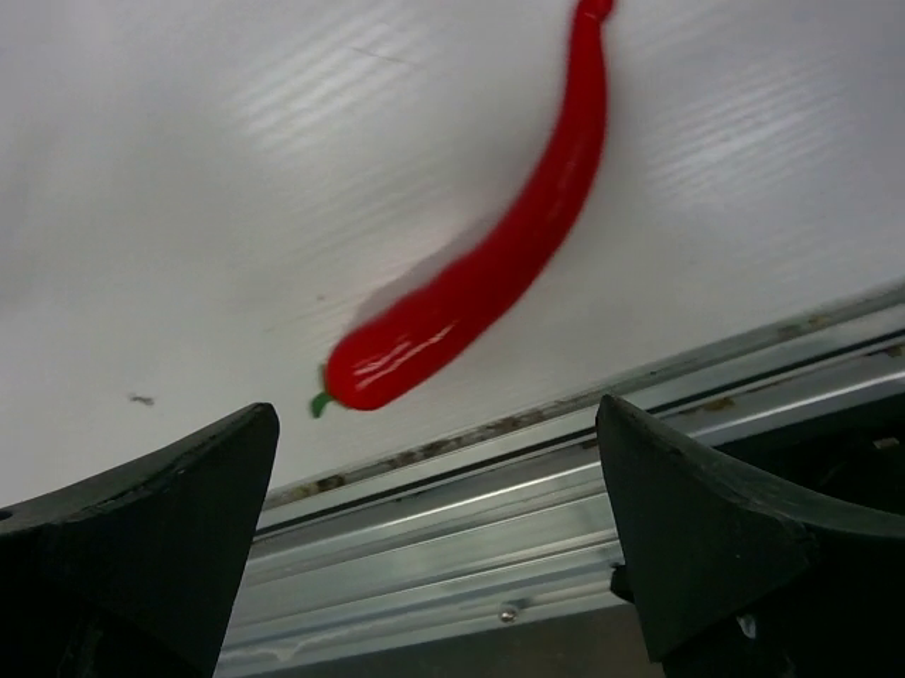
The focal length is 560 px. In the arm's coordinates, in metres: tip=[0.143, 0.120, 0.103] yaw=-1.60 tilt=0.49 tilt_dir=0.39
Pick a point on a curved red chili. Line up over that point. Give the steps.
Curved red chili: at (398, 349)
Going straight down, the gripper lands at: (474, 331)
Gap right in the image ≈ -0.028 m
Gap up in the image ≈ -0.008 m
Image right, in the arm's axes = (cos(yaw), sin(yaw)) = (cos(-1.60), sin(-1.60)) = (-0.029, -1.000)
Image up, in the arm's axes = (-sin(yaw), cos(yaw)) = (1.000, -0.029)
Move = gap right · image right + gap up · image up = -0.028 · (-0.029, -1.000) + (-0.008) · (1.000, -0.029) = (-0.007, 0.028) m
Target = tip + move = (0.143, 0.120) + (-0.007, 0.028) = (0.136, 0.148) m
Length of the move = √((-0.007)² + 0.028²) = 0.029 m
Lined up before the move (within 0.02 m)? 0.029 ≥ 0.02, so no
